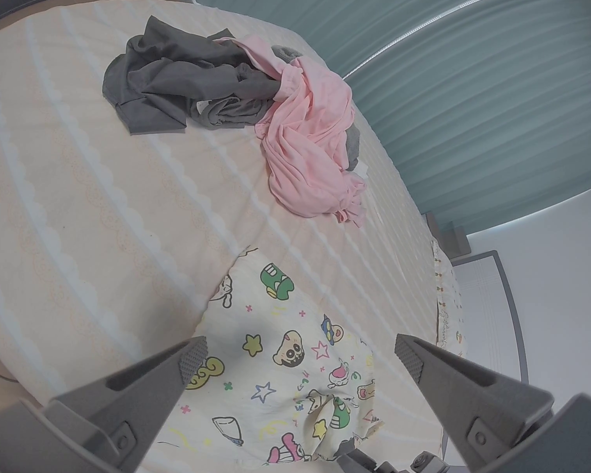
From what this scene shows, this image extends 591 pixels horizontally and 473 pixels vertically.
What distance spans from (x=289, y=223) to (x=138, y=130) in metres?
0.251

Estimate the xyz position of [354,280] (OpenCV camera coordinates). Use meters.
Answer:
(0.123, 0.091, 0.406)

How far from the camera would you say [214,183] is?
0.252 metres

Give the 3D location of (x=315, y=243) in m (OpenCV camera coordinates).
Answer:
(0.036, 0.013, 0.359)

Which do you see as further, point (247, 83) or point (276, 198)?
point (276, 198)

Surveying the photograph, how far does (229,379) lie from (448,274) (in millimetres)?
1284

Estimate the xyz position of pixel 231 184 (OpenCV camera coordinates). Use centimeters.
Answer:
(-9.0, -7.2, 27.1)

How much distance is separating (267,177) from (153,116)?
190 millimetres

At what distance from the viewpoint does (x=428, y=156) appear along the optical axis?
4.182ft

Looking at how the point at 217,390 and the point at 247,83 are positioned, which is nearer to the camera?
the point at 217,390

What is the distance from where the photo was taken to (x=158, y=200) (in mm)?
194

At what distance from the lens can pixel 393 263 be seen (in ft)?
1.937

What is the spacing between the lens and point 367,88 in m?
1.146

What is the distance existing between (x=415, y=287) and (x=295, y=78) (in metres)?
0.766

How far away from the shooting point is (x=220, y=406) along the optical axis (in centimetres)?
13.0

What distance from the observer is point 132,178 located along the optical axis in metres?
0.178

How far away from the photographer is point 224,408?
13.1cm

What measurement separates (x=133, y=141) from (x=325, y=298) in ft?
1.158

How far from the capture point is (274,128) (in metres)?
0.322

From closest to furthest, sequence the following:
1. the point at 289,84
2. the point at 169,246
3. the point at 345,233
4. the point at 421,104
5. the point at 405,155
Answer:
1. the point at 169,246
2. the point at 289,84
3. the point at 345,233
4. the point at 421,104
5. the point at 405,155

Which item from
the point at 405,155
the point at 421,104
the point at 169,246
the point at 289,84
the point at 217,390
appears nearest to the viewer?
the point at 217,390

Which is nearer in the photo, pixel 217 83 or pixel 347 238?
pixel 217 83

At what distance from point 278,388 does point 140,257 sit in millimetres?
187
